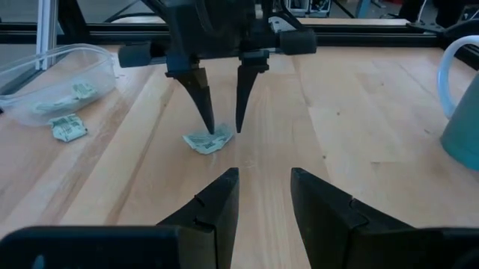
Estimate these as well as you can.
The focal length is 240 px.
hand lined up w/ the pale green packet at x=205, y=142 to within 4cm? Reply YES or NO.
NO.
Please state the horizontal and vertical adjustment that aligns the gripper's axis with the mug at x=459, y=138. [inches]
Shift 8.3in right and 1.3in down.
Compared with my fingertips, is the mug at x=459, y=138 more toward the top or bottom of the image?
The mug at x=459, y=138 is closer to the top edge than the fingertips.
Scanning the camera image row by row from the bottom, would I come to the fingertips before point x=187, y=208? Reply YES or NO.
NO.
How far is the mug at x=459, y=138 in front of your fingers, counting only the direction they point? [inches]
5.1in from the fingertips.
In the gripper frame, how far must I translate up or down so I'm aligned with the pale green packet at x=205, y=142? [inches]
You'd move 1.8in down.
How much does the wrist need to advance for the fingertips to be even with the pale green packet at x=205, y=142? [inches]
Roughly 6.0in.
